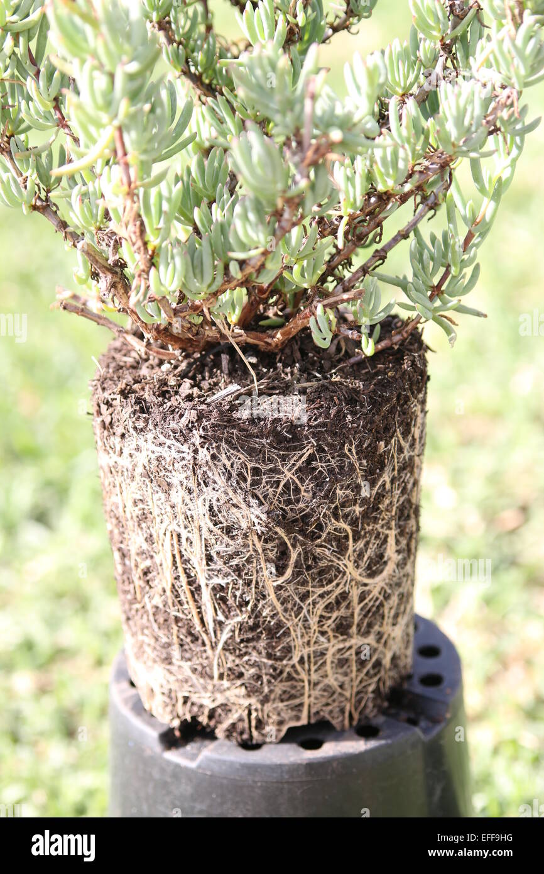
Prompt: i need the depth for the drainage hole in pot at (184, 735)
Response: 489mm

Prompt: The drainage hole in pot at (184, 735) to the black plastic pot at (304, 756), how far?
Response: 53mm

Prompt: What's the distance from my viewpoint to the black plastic pot at (304, 756)?
Response: 464mm

Prompt: please estimate depth for the brown branch at (113, 327)
Response: 456mm

Prompt: What's the 3D distance the spot at pixel (298, 180) to the brown branch at (113, 327)?
Response: 119mm

Prompt: Camera-to-spot at pixel (250, 561) range?
Response: 446mm

